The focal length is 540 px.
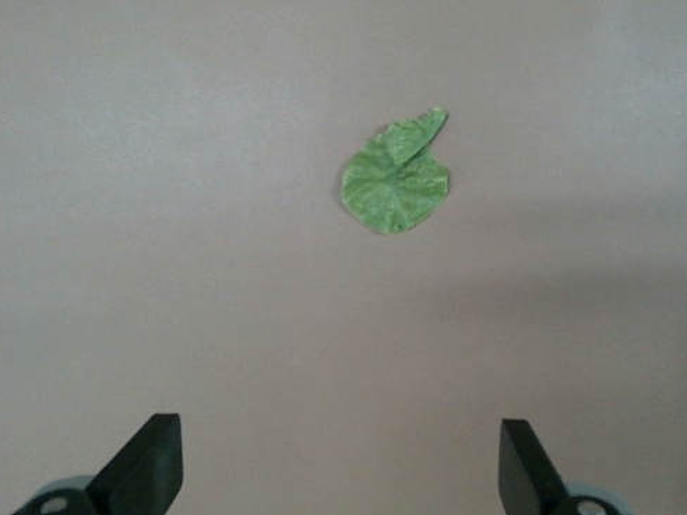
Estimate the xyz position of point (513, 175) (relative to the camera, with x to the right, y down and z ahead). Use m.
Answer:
(0.188, -0.091, 0.587)

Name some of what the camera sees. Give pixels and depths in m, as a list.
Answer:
- crinkled green lettuce (397, 176): 0.583 m

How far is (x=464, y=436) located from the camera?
637 millimetres

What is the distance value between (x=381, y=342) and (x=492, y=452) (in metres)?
0.189

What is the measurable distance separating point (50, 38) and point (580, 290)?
0.647 m

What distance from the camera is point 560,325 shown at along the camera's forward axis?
24.01 inches

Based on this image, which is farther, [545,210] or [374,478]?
[374,478]

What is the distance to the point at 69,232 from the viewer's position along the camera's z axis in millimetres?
624

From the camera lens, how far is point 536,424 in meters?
0.630

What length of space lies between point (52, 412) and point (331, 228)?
0.397 meters

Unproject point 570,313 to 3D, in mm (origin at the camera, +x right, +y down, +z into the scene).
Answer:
(261, 64, 607)

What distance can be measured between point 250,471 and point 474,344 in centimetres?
30.5

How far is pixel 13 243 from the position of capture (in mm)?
630

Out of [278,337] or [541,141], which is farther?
[278,337]

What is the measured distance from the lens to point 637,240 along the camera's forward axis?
23.23 inches

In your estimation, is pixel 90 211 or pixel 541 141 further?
pixel 90 211

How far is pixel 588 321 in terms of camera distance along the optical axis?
1.993 feet

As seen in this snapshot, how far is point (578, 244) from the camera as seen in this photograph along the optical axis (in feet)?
1.950
